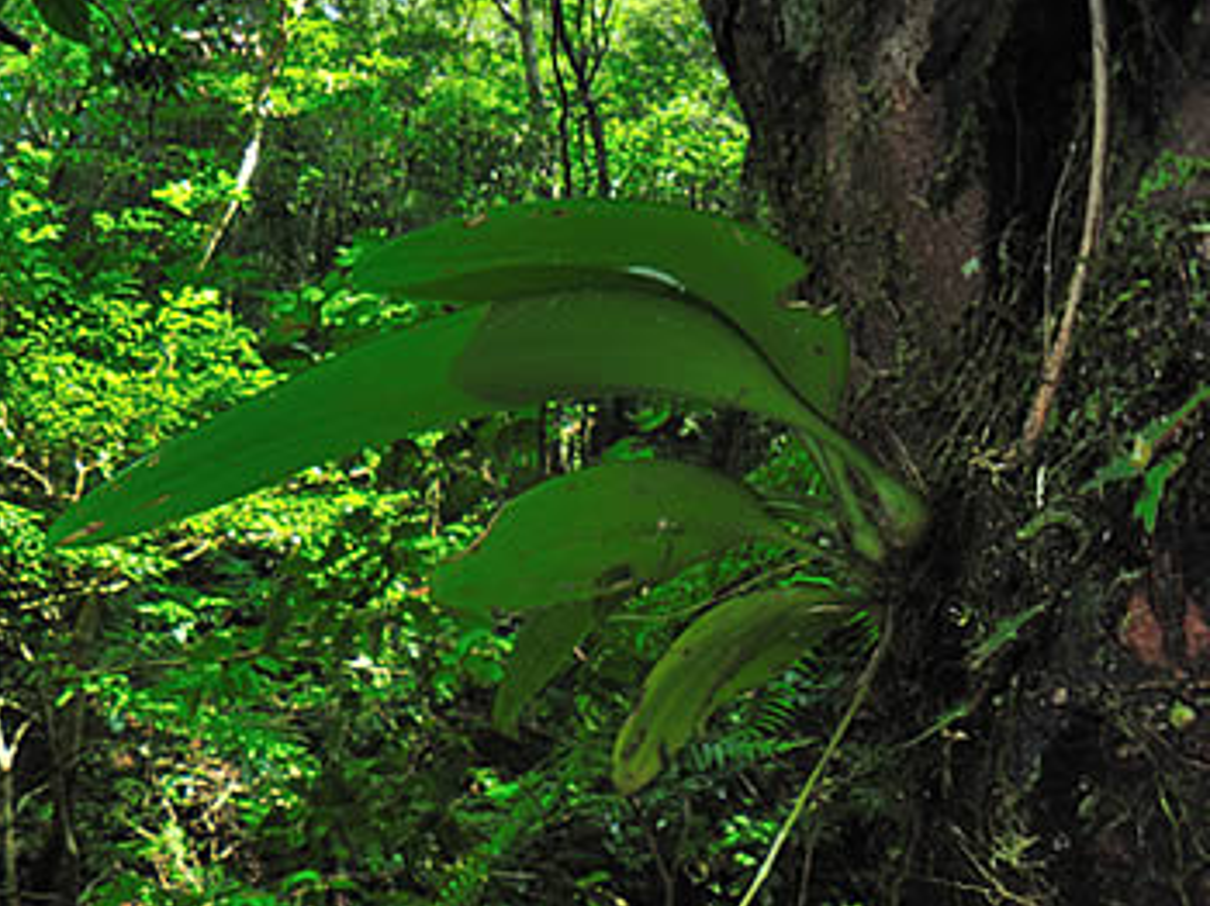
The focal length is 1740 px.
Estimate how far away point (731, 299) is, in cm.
30.3
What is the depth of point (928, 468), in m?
0.311
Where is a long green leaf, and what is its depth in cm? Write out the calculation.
Location: (620, 261)
Edges: (361, 257), (838, 319)
Span in pixels = sqrt((838 - 361)**2 + (319 - 257)**2) = 481 px
Real span ~ 8.1 cm
Distance = focal length * real span / span in pixels = 1740 * 8.1 / 481 = 29.3 cm
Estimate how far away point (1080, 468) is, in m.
0.277
